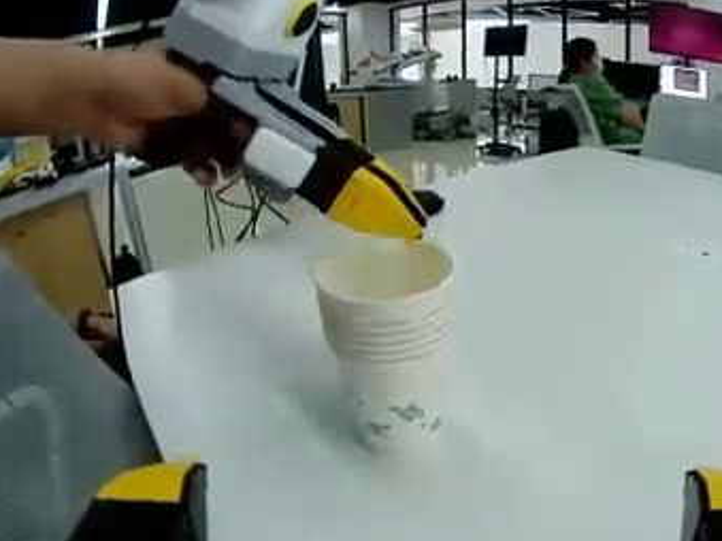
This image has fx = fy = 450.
Q1. What's the distance to pixel 461,120 from the camera position in inches? Roughly is fine. Number only.
A1. 198

Q2. please estimate depth for pixel 314,184
Use inches. Roughly is fine. Number only.
A2. 8

Q3. depth of pixel 96,37 relative to pixel 531,363, how much more
Use inches. Roughly is fine. Number only.
A3. 168

Q4. If I'm looking through this camera, how far away is pixel 341,507 in inches? Roughly is fine. Number only.
A4. 9

